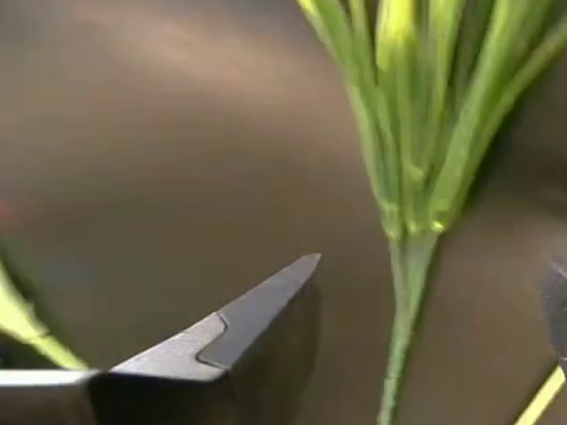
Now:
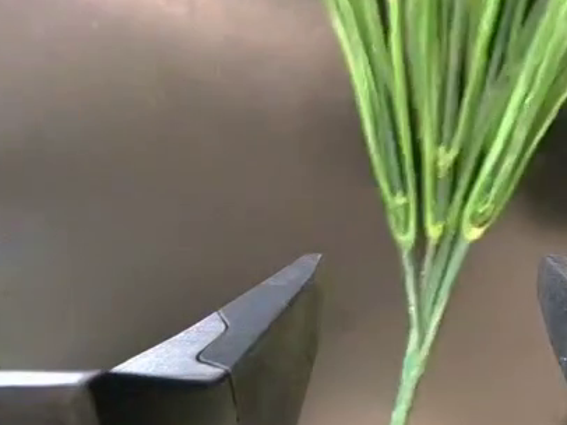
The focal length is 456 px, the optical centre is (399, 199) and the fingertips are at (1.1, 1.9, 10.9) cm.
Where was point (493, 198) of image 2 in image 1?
[449, 201]
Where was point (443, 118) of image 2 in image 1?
[420, 144]
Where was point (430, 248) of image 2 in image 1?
[411, 240]
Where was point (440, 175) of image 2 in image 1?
[417, 187]
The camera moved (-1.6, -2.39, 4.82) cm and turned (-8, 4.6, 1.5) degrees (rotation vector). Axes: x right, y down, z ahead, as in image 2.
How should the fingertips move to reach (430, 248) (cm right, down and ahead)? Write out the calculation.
In image 1: (411, 240)
Lens distortion: small
With the camera's turn undone = (411, 240) rotated by (8, -4.6, -1.5) degrees = (375, 176)
Disparity in y = 176 - 248 = -72 px
Pixels from centre = 176 - 199 = -23 px
Depth = (focal length · move down - pixels from centre · move ahead) / disparity = (456 · (-2.39) - (-23) · 4.82) / (-72) = (-1089.84 - (-110.86)) / (-72) = -978.98 / (-72) = 13.6 cm
Right of the camera = (x - centre x) · depth / focal length = (430 - 399) · 13.6 / 456 = 0.9 cm
Down from the camera = (y - centre y) · depth / focal length = (248 - 199) · 13.6 / 456 = 1.5 cm
Offset = (right, down, depth) - fingertips = (0.9, 1.5, 13.6) - (1.1, 1.9, 10.9) = (-0.2, -0.4, 2.7) cm
Between the fingers? no
